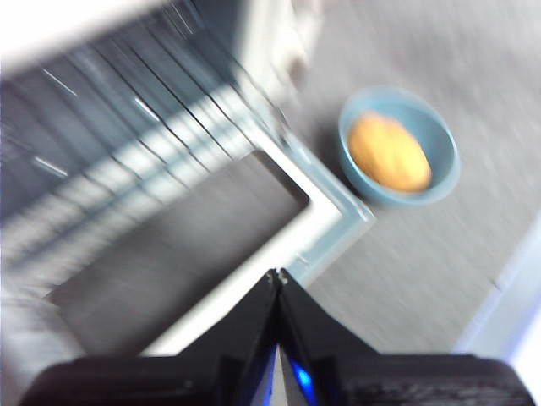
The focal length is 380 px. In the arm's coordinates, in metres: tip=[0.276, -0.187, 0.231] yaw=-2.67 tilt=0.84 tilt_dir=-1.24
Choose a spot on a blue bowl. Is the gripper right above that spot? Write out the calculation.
Blue bowl: at (397, 103)
Spot straight below the gripper: (236, 360)
Offset right in the picture ≈ 0.158 m
Offset up in the picture ≈ 0.251 m
Picture right, in the arm's axes = (cos(yaw), sin(yaw)) = (cos(-2.67), sin(-2.67)) = (-0.891, -0.454)
Picture up, in the arm's axes = (-sin(yaw), cos(yaw)) = (0.454, -0.891)
Move = offset right × picture right + offset up × picture up = 0.158 × (-0.891, -0.454) + 0.251 × (0.454, -0.891) = (-0.027, -0.295) m
Target = tip + move = (0.276, -0.187) + (-0.027, -0.295) = (0.249, -0.482) m
Distance to move = √((-0.027)² + (-0.295)²) = 0.296 m
Lined up (within 0.02 m)? 0.296 ≥ 0.02, so no
